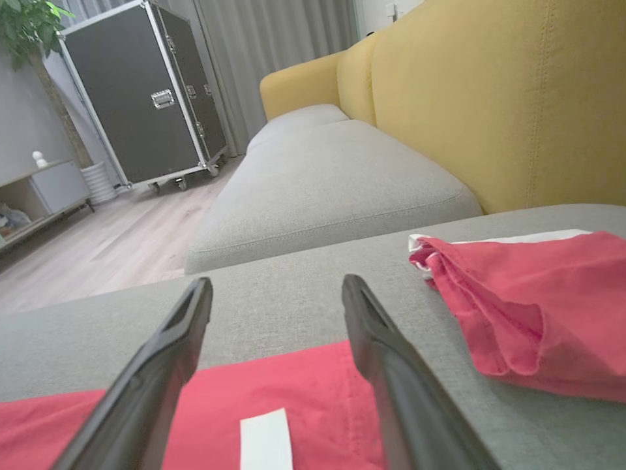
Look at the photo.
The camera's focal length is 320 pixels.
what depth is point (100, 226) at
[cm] Roughly 223 cm.
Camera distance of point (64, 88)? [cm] It's 295 cm away.
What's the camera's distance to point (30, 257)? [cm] I'd estimate 193 cm.
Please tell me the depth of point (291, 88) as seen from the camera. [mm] The camera is 2583 mm from point (291, 88).
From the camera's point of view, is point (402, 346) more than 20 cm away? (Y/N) N
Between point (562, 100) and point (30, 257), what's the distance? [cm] Estimated: 269 cm.
